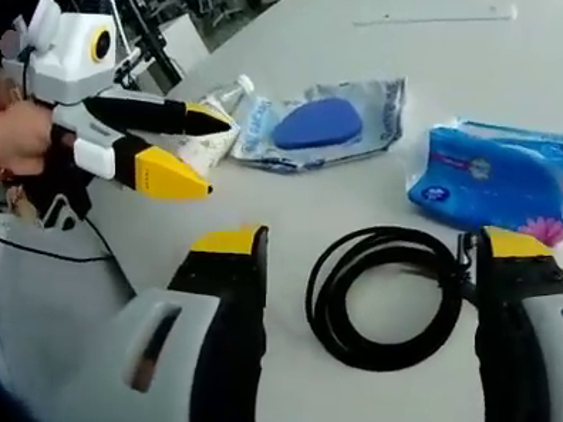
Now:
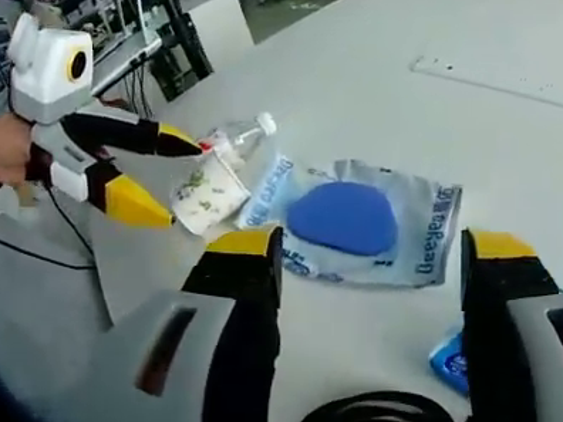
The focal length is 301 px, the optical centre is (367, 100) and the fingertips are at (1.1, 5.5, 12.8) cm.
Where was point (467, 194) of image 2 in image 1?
[410, 82]
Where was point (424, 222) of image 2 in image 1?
[380, 108]
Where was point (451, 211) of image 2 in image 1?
[399, 92]
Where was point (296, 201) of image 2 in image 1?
[278, 125]
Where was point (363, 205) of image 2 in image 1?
[331, 112]
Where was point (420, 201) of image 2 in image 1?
[375, 96]
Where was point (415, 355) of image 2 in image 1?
[394, 200]
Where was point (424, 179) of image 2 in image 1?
[375, 81]
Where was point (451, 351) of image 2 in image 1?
[424, 185]
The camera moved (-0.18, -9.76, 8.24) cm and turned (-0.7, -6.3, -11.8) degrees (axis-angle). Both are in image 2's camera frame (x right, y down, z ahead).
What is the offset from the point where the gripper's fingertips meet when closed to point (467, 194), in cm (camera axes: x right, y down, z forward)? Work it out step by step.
Match in image 1: (410, 82)
Lens distortion: small
With the camera's turn undone = (410, 82) rotated by (0.7, 6.3, 11.8) degrees = (448, 91)
Disparity in y = 91 - 194 = -103 px
Pixels from centre = 91 - 100 = -9 px
Depth = (focal length · move down - pixels from centre · move ahead) / disparity = (301 · (-9.76) - (-9) · 8.24) / (-103) = (-2937.76 - (-74.16)) / (-103) = -2863.6 / (-103) = 27.8 cm
Right of the camera ≈ 10.0 cm
Down from the camera ≈ 9.5 cm
Offset = (right, down, depth) - fingertips = (10.0, 9.5, 27.8) - (1.1, 5.5, 12.8) = (8.9, 4.0, 15.0) cm
Would closing now pinch that exact spot? no
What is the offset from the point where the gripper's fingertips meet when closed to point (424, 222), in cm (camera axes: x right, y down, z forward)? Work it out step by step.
Match in image 1: (380, 108)
Lens distortion: too large to triangulate
Depth ≈ 24.6 cm
Right of the camera ≈ 5.0 cm
Down from the camera ≈ 10.8 cm
Offset = (right, down, depth) - fingertips = (5.0, 10.8, 24.6) - (1.1, 5.5, 12.8) = (3.9, 5.3, 11.8) cm
Would closing now pinch that exact spot? no
